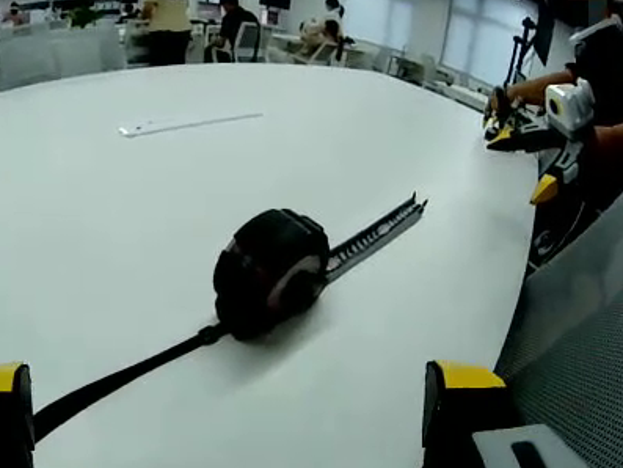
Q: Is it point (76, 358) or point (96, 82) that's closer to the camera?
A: point (76, 358)
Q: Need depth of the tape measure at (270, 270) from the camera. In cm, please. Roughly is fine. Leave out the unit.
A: 20
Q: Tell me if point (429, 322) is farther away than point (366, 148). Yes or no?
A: No.
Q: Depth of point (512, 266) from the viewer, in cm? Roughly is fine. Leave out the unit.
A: 39
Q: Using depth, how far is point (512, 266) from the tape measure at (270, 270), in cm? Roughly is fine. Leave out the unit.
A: 36
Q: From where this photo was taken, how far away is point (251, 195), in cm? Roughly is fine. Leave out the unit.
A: 39
